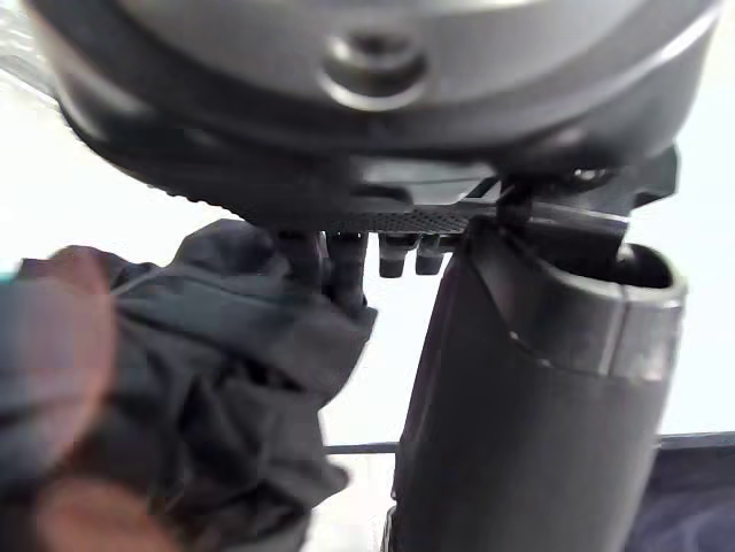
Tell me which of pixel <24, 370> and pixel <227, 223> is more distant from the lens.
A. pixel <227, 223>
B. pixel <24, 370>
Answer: A. pixel <227, 223>
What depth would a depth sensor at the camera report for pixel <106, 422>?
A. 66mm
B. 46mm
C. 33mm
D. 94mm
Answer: D. 94mm
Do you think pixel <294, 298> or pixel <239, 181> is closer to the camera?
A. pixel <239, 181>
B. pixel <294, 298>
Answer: A. pixel <239, 181>
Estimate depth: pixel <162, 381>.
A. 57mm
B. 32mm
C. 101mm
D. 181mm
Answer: C. 101mm
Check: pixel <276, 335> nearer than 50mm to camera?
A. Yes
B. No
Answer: B. No
